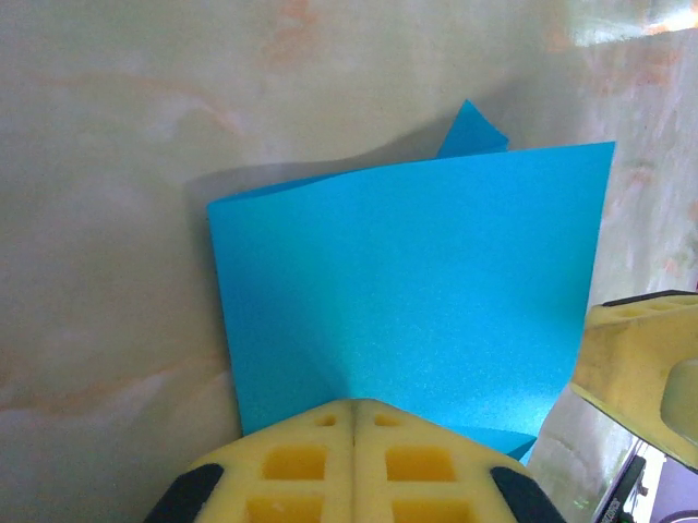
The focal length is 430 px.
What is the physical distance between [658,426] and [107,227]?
0.159 metres

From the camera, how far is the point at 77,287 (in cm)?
5.3

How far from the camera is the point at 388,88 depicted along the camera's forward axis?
3.31 inches

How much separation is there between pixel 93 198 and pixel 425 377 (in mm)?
81

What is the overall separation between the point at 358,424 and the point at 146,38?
0.068 meters

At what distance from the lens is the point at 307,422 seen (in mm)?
79

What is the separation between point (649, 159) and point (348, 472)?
0.253 meters

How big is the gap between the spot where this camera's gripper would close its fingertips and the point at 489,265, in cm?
4.5

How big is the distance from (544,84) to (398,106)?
2.70 inches

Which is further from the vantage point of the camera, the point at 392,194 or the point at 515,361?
the point at 515,361

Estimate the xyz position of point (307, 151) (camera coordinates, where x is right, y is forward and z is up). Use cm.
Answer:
(-0.7, 7.4, 1.9)

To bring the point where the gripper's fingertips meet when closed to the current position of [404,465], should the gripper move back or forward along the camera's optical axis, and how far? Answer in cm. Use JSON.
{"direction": "back", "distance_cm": 2.3}

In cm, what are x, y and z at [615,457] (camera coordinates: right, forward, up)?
(22.1, 35.2, -16.3)

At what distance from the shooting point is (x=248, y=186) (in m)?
0.067

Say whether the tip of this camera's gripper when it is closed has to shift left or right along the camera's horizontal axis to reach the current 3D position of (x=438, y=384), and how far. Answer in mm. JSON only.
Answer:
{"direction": "right", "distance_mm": 22}

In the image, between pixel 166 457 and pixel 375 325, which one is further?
pixel 375 325

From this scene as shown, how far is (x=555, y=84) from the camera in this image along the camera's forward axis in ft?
0.441

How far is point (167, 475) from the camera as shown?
0.222 feet

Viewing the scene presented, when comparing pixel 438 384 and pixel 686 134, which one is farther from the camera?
pixel 686 134

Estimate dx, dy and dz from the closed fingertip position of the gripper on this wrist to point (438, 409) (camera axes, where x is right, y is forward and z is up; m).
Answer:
(0.022, 0.016, -0.009)

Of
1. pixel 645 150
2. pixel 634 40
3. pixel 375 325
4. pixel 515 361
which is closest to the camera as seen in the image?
pixel 375 325

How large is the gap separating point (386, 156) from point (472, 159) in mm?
22

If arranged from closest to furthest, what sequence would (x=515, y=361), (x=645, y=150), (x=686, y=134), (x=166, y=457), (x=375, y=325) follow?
(x=166, y=457) < (x=375, y=325) < (x=515, y=361) < (x=645, y=150) < (x=686, y=134)

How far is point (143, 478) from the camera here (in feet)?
0.212

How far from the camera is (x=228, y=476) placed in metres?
0.062

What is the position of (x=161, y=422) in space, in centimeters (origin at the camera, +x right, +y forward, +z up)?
(-2.9, 6.5, -2.5)

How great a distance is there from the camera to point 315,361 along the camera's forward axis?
0.082 m
